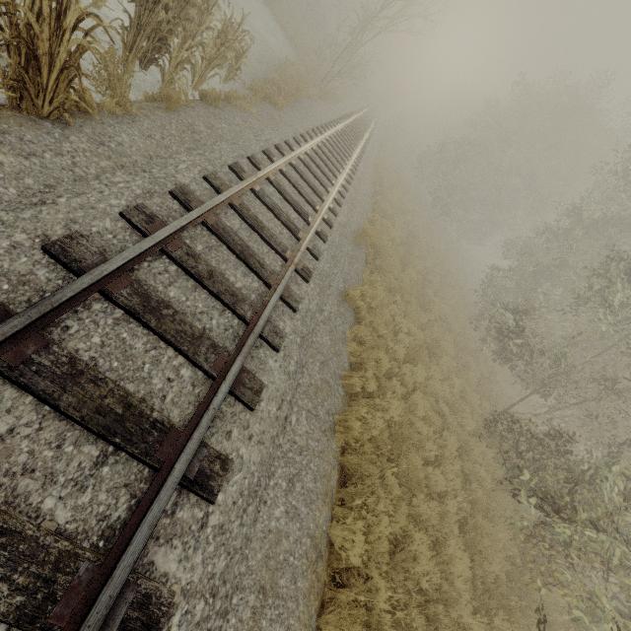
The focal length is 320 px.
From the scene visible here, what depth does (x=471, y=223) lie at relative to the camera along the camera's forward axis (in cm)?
3412

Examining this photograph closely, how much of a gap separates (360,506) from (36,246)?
5.06 meters

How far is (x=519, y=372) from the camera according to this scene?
53.9 ft

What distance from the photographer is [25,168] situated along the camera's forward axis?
3205mm

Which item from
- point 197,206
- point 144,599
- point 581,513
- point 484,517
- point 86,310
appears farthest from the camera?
point 484,517

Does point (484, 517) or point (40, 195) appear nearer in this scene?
point (40, 195)

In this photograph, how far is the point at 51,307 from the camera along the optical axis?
239 centimetres

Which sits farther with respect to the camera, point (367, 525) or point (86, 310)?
point (367, 525)

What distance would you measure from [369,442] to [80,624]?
173 inches

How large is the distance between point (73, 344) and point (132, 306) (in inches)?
24.5

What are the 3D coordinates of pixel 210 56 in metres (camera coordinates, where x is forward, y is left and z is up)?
(7.74, 2.58, 6.35)

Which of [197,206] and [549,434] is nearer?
[197,206]

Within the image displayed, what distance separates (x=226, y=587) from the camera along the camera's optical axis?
258cm

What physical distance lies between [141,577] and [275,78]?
1639 cm

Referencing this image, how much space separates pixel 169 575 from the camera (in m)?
2.28

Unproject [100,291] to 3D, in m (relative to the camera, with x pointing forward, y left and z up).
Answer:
(2.93, 2.00, 0.22)

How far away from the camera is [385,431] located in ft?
17.5

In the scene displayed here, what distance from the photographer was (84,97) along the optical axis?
4.35 meters

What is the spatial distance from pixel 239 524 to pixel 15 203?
3603mm

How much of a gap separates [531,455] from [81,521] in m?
9.92

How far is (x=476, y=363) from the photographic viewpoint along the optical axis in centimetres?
1423

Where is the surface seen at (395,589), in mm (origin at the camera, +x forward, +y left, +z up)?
(4316, -1099, -3743)

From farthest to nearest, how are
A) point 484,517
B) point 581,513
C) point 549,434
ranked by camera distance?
1. point 549,434
2. point 484,517
3. point 581,513
